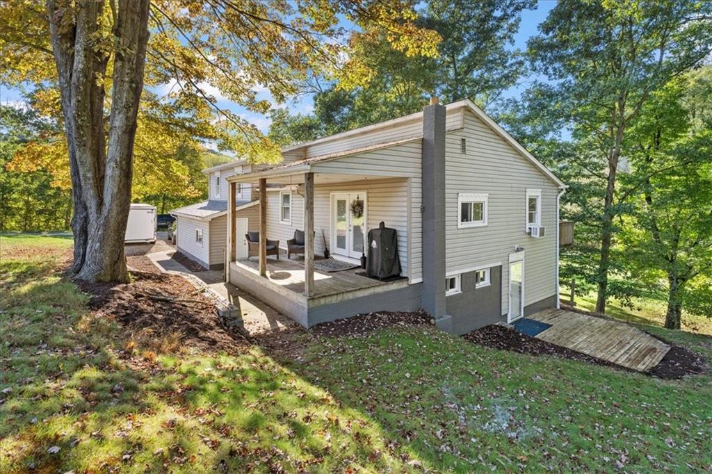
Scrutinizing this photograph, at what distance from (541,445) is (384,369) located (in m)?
2.37

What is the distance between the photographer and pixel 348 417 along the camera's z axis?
166 inches

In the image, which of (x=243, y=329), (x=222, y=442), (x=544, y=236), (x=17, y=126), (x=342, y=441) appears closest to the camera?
(x=222, y=442)

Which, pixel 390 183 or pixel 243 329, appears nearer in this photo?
pixel 243 329

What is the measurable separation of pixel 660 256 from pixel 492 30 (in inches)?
565

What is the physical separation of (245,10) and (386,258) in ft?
25.5

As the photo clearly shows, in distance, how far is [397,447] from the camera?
3.85 m

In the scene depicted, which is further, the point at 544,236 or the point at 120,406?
the point at 544,236

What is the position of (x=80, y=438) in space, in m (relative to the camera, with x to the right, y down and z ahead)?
(-2.19, 1.61, 2.74)

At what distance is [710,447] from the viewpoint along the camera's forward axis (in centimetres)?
499

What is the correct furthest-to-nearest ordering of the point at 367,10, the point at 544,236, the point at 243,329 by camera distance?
the point at 544,236, the point at 367,10, the point at 243,329

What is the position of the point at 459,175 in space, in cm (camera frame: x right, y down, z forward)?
(302, -179, 1001)

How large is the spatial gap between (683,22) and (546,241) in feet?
33.3

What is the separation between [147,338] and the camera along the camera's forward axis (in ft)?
16.4

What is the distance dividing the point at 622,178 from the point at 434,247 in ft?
40.6

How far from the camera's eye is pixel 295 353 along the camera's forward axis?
6.20 m

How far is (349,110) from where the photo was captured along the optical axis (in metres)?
23.4

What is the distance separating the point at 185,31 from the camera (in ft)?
34.6

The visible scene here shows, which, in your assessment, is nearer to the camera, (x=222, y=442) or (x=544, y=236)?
(x=222, y=442)

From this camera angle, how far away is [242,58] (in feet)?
34.9

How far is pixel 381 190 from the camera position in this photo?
980cm

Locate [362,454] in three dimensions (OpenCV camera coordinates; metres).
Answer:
(0.07, 2.27, 3.59)

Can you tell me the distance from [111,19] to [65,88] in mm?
3000
